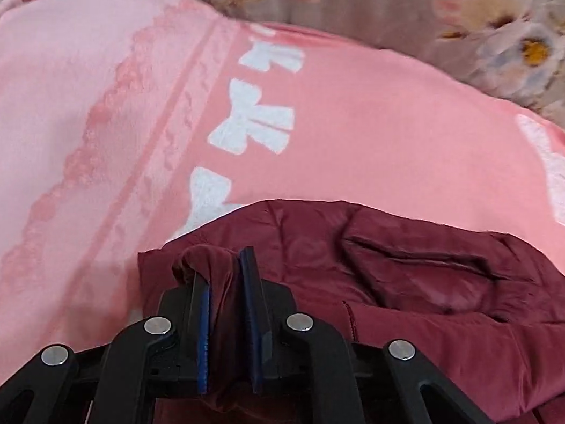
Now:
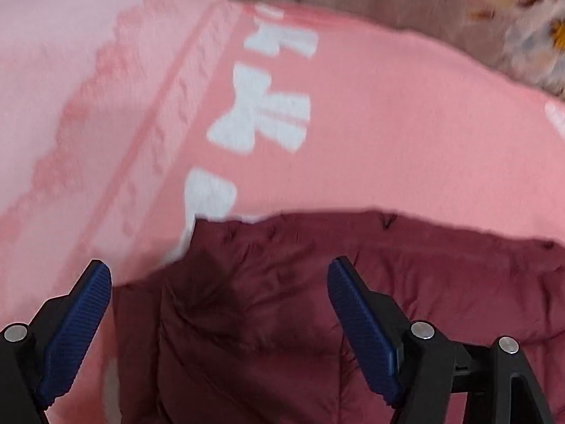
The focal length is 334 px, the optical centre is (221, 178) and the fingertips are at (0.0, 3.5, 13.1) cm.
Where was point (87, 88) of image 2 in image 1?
[109, 96]
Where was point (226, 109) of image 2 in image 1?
[223, 117]
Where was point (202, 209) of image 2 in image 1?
[203, 198]
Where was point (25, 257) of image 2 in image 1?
[59, 233]
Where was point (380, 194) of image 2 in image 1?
[351, 190]
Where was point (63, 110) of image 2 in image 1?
[88, 114]
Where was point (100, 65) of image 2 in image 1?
[119, 77]
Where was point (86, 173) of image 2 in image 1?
[110, 166]
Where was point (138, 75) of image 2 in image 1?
[151, 86]
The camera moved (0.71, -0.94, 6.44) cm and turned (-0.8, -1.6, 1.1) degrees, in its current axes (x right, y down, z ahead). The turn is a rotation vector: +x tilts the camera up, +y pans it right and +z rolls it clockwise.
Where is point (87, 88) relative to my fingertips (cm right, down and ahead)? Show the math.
In image 1: (109, 96)
Lens distortion: too large to triangulate
Estimated depth ≈ 27.7 cm
Right of the camera ≈ -12.1 cm
Down from the camera ≈ -8.1 cm
Offset = (right, down, depth) - fingertips = (-12.1, -8.1, 27.7) - (0.0, 3.5, 13.1) = (-12.1, -11.6, 14.6) cm
If I closed now, would that point be between the fingertips? no
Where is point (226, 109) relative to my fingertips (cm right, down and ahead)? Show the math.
In image 1: (223, 117)
Lens distortion: small
With the camera's turn undone = (223, 117) rotated by (0.8, 1.6, -1.1) degrees = (231, 112)
Parallax in x = 231 - 226 = 5 px, too small to triangulate
Estimated depth ≈ 30.8 cm
Right of the camera = (x - centre x) · depth / focal length = (226 - 221) · 30.8 / 334 = 0.5 cm
Down from the camera = (y - centre y) · depth / focal length = (109 - 178) · 30.8 / 334 = -6.4 cm
Offset = (right, down, depth) - fingertips = (0.5, -6.4, 30.8) - (0.0, 3.5, 13.1) = (0.5, -9.9, 17.7) cm
If I closed now, would that point be between the fingertips? no
